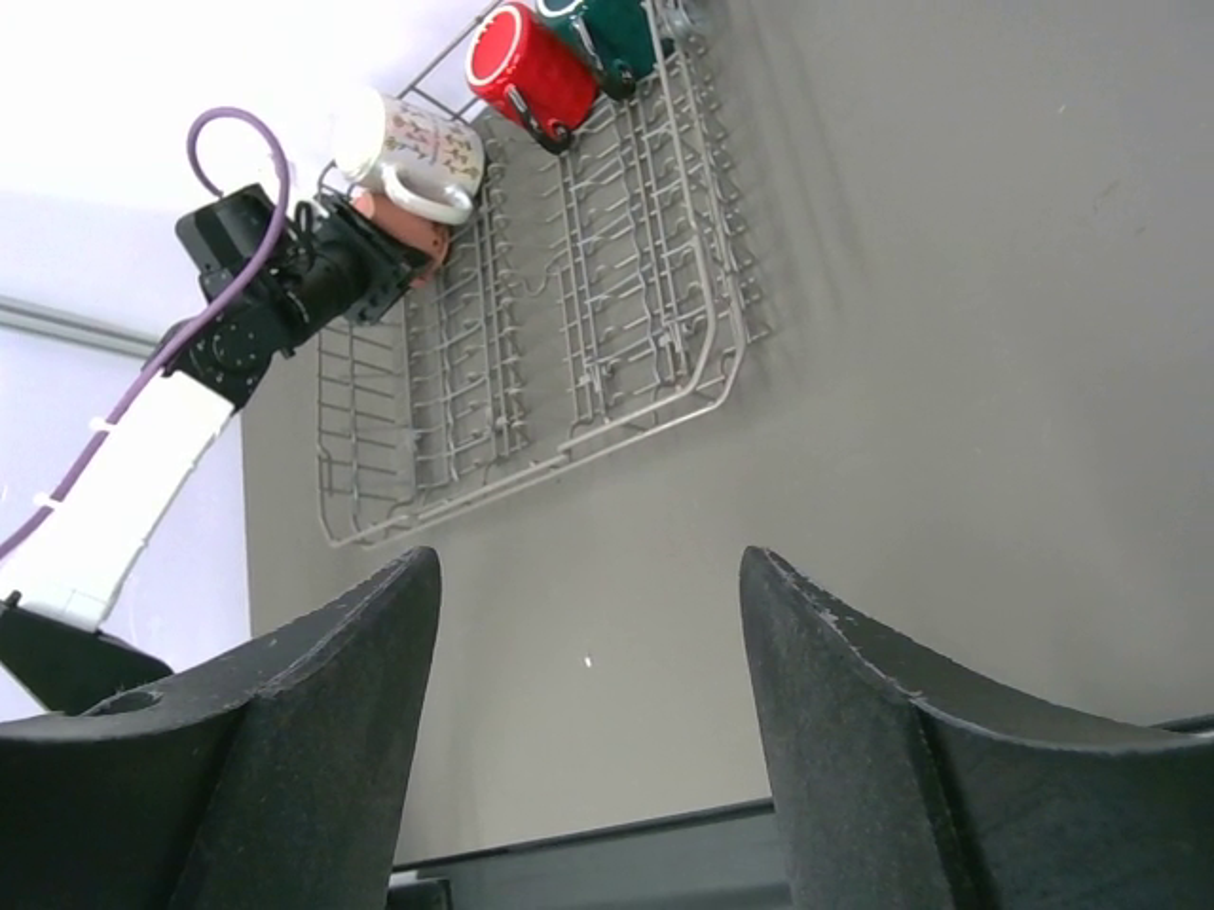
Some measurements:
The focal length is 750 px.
1. Whats the length of the white mug seen at (414, 156)
Report lengths in cm.
From one end to the other, the white mug seen at (414, 156) is roughly 14.2 cm.
2. Quick check: how far is the rack seen at (588, 321) from the white mug seen at (414, 156) (cm)?
The white mug seen at (414, 156) lies at a distance from the rack seen at (588, 321) of about 24.3 cm.
